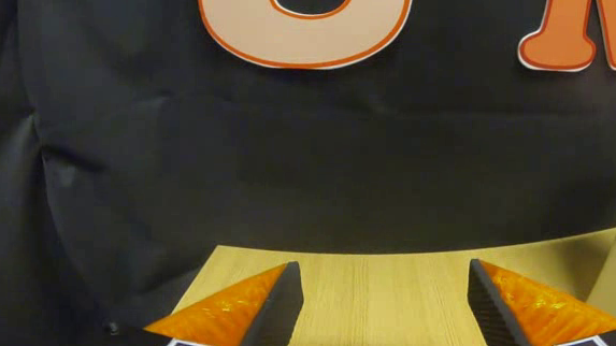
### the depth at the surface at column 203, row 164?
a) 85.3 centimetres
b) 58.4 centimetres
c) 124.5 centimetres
b) 58.4 centimetres

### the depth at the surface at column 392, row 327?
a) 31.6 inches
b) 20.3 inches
b) 20.3 inches

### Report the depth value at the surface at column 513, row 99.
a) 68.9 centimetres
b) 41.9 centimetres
b) 41.9 centimetres

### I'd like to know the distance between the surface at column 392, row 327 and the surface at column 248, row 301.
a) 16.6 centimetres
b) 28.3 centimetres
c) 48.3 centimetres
c) 48.3 centimetres

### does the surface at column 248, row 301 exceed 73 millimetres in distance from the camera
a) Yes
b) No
a) Yes

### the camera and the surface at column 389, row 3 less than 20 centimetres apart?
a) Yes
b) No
b) No

